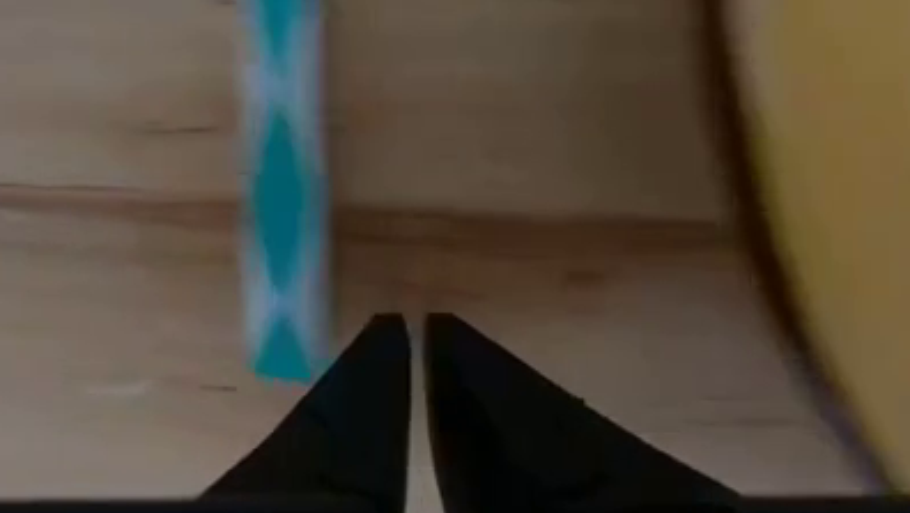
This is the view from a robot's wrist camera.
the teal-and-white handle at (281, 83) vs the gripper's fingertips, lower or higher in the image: Higher.
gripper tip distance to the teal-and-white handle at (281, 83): 4.4 cm.
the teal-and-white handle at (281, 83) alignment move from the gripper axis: Left 2.0 cm, then up 3.9 cm.
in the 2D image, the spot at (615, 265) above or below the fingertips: Above.
